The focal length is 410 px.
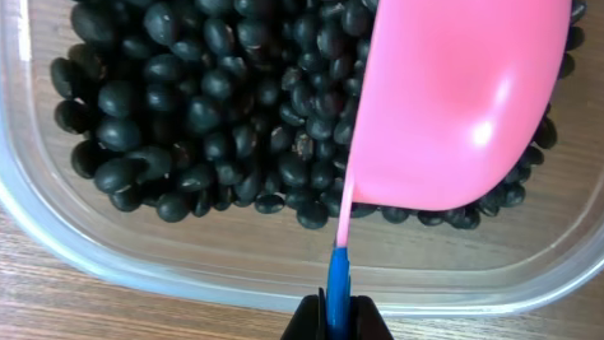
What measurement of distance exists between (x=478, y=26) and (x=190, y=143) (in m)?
0.078

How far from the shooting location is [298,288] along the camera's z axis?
0.191m

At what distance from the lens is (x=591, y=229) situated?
187mm

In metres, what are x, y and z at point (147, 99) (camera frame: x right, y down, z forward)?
(-0.039, -0.018, 0.109)

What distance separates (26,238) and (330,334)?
154mm

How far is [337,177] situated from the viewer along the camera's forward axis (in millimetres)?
127

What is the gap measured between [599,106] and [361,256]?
0.124m

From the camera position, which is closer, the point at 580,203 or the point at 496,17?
the point at 496,17

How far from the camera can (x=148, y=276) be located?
0.331 feet

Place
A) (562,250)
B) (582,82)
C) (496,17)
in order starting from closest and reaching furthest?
(496,17) < (582,82) < (562,250)

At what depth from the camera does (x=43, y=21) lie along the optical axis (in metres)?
0.149

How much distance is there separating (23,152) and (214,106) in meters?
0.043

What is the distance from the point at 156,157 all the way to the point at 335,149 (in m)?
0.049

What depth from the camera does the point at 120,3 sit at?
0.107 m

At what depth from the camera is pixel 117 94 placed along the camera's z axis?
10.5 centimetres

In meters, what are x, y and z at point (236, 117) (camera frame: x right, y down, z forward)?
(-0.018, -0.014, 0.116)

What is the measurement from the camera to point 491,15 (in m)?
0.083

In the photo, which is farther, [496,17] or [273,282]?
[273,282]

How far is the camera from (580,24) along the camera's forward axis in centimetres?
15.5

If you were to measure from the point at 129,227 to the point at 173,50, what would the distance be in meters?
0.095

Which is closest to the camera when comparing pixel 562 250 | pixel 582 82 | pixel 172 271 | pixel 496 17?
pixel 496 17

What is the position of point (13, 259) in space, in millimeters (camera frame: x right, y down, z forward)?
(-118, 37, 180)
